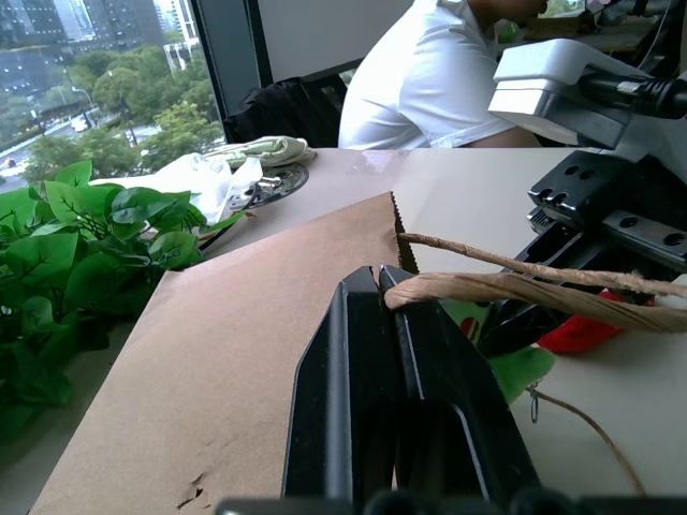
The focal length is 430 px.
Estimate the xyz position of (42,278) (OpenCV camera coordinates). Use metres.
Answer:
(-0.233, 0.014, 0.325)

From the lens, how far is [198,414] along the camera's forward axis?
0.14 metres

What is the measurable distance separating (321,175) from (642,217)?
0.54 metres

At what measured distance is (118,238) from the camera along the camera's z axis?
37.6 cm

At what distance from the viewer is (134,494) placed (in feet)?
0.42

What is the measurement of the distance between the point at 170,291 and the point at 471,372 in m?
0.20

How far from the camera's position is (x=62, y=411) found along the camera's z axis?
1.013ft

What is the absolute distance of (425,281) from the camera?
0.244 ft

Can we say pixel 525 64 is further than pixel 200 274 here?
No

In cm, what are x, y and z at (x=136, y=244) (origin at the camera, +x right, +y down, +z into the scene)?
(-19.1, -1.5, 39.0)

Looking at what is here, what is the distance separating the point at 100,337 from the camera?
0.37m

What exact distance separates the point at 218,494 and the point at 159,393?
60mm

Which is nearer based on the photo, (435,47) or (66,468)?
(66,468)

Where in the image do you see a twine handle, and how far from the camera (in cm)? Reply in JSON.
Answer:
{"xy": [516, 288], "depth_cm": 7.3}

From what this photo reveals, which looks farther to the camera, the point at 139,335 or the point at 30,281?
the point at 30,281

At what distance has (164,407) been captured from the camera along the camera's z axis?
151 millimetres

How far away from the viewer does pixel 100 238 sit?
0.38m

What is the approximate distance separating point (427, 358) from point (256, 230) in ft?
1.57
